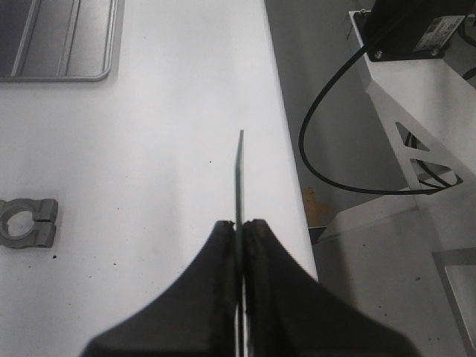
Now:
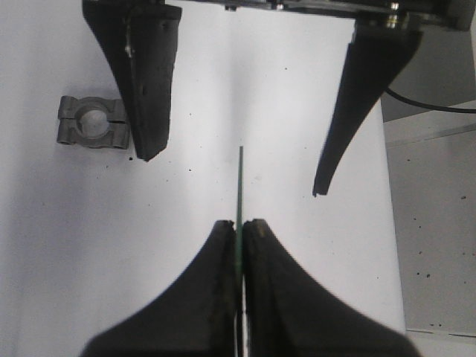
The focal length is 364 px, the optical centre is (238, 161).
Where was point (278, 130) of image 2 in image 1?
[204, 218]
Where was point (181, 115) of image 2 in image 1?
[110, 210]
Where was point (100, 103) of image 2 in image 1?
[28, 204]
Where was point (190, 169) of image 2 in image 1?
[114, 264]
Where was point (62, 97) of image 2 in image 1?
out of view
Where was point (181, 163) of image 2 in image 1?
[106, 257]
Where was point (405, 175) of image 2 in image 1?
[364, 261]
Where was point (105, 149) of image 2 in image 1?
[29, 249]
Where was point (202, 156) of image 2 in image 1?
[128, 249]
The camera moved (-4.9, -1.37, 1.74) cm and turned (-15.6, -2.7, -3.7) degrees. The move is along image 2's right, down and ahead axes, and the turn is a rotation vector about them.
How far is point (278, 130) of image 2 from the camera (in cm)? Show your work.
In image 1: (204, 218)
Lens distortion: small
With the camera's turn undone = (204, 218) rotated by (15.6, 2.7, 3.7) degrees = (221, 117)
Disparity in x = 221 − 278 = -57 px
Pixels from centre = 221 − 238 = -17 px
Depth = (focal length × move right − pixels from centre × move ahead) ÷ disparity = (364 × (-4.9) − (-17) × 1.74) ÷ (-57) = (-1783.6 − (-29.58)) ÷ (-57) = -1754.02 ÷ (-57) = 30.8 cm
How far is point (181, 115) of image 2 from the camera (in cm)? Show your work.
In image 1: (110, 210)
Lens distortion: small
With the camera's turn undone = (110, 210) rotated by (15.6, 2.7, 3.7) degrees = (129, 103)
Disparity in x = 129 − 181 = -52 px
Pixels from centre = 129 − 238 = -109 px
Depth = (focal length × move right − pixels from centre × move ahead) ÷ disparity = (364 × (-4.9) − (-109) × 1.74) ÷ (-52) = (-1783.6 − (-189.66)) ÷ (-52) = -1593.94 ÷ (-52) = 30.7 cm
